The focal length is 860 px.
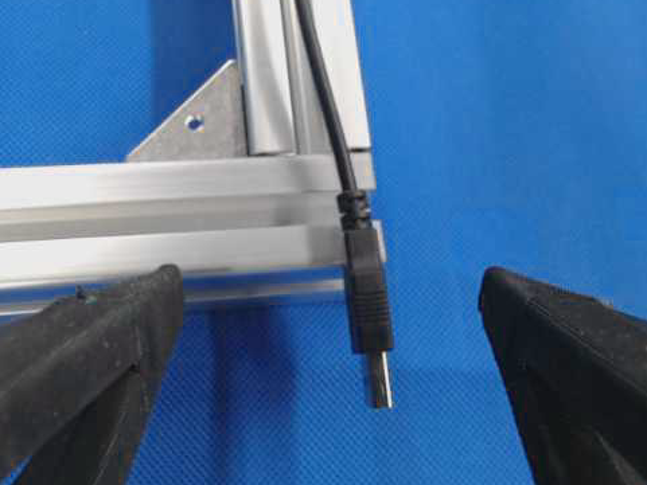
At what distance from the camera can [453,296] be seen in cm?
22.6

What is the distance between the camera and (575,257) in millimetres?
236

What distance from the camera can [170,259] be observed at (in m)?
0.19

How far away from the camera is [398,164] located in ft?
0.78

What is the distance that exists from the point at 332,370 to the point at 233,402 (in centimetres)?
2.6

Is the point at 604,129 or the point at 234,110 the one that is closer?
the point at 234,110

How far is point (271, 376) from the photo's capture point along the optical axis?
0.690 ft

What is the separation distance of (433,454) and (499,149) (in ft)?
0.29

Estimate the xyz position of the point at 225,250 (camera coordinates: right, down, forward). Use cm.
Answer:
(-2.3, 0.2, 19.7)

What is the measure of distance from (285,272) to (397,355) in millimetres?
40

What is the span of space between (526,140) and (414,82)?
3.6 centimetres

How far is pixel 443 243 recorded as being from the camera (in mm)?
231

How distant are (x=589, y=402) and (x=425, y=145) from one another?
14.3 centimetres

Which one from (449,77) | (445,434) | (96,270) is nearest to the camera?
(96,270)

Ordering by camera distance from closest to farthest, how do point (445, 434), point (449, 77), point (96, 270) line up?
1. point (96, 270)
2. point (445, 434)
3. point (449, 77)

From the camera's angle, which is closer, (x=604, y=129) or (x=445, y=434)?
(x=445, y=434)

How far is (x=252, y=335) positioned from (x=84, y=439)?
0.09m

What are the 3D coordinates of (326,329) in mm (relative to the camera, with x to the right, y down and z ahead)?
(1, 22, 217)

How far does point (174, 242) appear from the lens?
0.20 m

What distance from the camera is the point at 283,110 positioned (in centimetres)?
21.4

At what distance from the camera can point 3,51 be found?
232mm

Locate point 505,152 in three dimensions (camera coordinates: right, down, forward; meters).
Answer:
(0.052, -0.026, 0.245)

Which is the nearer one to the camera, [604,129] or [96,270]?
[96,270]
